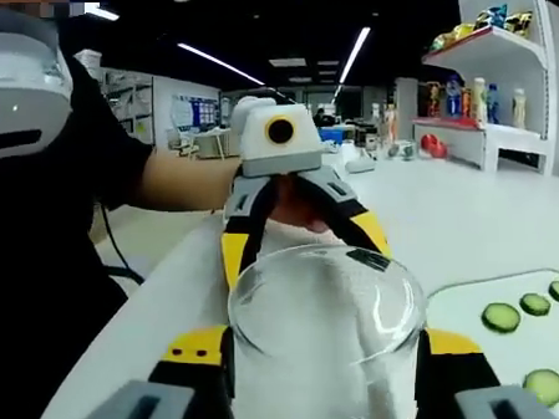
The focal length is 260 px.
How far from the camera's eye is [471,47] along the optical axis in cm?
72.7

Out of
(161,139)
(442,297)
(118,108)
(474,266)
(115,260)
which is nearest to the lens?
(442,297)

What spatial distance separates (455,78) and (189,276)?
3.998ft

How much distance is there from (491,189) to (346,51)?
5.82 m

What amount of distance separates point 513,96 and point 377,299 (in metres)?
1.16

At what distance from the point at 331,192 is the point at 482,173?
732 millimetres

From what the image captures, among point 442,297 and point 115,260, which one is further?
point 115,260

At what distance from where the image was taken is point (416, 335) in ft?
0.31

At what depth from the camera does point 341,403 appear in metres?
0.11

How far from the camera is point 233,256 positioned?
6.85 inches

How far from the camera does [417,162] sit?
0.84 metres

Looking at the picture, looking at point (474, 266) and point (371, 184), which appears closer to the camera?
point (474, 266)

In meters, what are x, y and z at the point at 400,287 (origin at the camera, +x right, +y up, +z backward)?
(0.063, -0.043, -0.125)

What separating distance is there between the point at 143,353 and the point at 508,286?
1.029 ft

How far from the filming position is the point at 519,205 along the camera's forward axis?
36.3cm

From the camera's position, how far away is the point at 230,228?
0.649 ft

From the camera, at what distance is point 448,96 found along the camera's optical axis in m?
0.90

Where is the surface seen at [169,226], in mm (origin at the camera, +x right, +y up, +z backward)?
(-1114, -176, -2494)

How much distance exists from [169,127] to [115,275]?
20.170 ft

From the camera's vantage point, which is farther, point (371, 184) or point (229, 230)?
point (371, 184)

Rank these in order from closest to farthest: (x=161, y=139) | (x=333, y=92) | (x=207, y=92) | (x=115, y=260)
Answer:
(x=115, y=260) < (x=161, y=139) < (x=333, y=92) < (x=207, y=92)

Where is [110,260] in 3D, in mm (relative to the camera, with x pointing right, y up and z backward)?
(-1480, -433, -1896)

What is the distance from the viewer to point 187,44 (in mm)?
4144
